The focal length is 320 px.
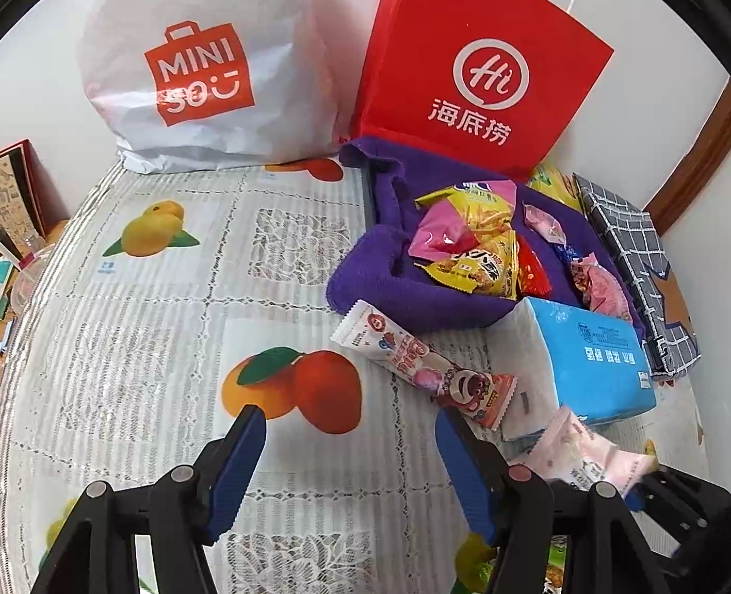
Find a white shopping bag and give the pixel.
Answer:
[200, 75]

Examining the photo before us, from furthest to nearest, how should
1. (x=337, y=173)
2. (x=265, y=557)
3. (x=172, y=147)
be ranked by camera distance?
(x=337, y=173), (x=172, y=147), (x=265, y=557)

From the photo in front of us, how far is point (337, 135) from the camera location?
12.86 inches

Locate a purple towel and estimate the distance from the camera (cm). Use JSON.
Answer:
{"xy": [372, 281], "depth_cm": 19.5}

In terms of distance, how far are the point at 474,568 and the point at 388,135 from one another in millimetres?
382

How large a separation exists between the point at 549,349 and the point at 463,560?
136mm

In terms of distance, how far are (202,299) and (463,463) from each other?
18.1 cm

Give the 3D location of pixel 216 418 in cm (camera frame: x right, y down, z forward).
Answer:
(-8.2, 6.5, 15.1)

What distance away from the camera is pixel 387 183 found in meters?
0.246

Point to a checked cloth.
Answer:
[635, 260]

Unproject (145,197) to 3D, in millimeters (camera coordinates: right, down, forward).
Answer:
(-201, -99, 233)

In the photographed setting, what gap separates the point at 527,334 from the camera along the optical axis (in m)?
0.185

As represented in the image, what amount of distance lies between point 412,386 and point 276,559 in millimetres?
132

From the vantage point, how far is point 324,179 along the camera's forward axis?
0.991ft

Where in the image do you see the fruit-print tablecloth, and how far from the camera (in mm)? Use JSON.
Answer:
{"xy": [159, 363], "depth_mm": 158}

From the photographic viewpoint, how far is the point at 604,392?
0.160 meters

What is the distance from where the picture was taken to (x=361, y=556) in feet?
0.408

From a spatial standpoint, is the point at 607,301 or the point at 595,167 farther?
the point at 595,167

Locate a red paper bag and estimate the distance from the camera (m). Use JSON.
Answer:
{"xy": [475, 75], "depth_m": 0.248}

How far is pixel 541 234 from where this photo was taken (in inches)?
13.41

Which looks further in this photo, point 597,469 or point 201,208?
point 201,208

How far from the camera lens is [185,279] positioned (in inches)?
7.72
